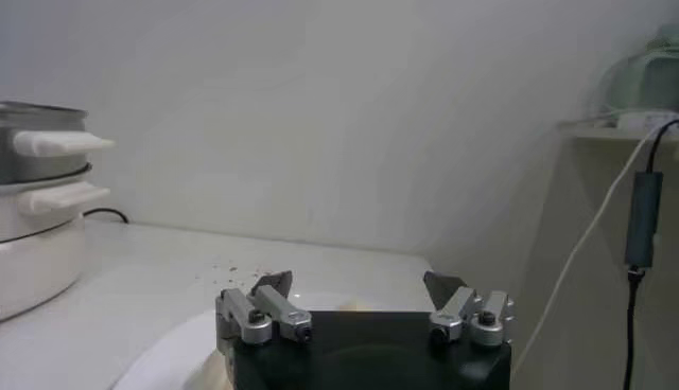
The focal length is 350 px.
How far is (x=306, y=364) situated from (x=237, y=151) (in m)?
0.592

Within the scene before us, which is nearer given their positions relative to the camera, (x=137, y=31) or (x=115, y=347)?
(x=115, y=347)

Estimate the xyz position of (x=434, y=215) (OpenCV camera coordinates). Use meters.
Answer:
(0.178, 0.032, 0.689)

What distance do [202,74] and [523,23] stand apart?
1.906 feet

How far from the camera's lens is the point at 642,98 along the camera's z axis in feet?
1.926

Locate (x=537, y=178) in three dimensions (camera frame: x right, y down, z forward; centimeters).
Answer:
(37.0, -3.9, 66.8)

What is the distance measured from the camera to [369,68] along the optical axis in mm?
629

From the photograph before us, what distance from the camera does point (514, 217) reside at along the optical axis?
2.252 ft

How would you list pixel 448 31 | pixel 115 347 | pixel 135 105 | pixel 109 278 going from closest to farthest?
pixel 115 347
pixel 109 278
pixel 448 31
pixel 135 105

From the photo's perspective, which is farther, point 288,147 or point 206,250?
point 288,147

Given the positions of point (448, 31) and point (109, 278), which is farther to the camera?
point (448, 31)

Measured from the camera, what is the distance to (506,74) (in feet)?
2.057

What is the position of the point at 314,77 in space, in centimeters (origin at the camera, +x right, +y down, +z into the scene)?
(-5.2, -21.9, 63.6)

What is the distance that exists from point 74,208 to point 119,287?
0.380 feet

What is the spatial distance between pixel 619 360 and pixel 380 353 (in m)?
0.747

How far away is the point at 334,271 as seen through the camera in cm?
59.1

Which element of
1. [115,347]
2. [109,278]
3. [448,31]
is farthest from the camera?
[448,31]

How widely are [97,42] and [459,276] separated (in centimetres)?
82.8

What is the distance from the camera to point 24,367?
0.312 meters

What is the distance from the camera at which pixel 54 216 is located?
39.6 cm

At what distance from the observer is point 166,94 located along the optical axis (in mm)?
655

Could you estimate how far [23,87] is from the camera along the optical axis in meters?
0.667

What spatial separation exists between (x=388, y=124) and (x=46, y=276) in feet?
1.774
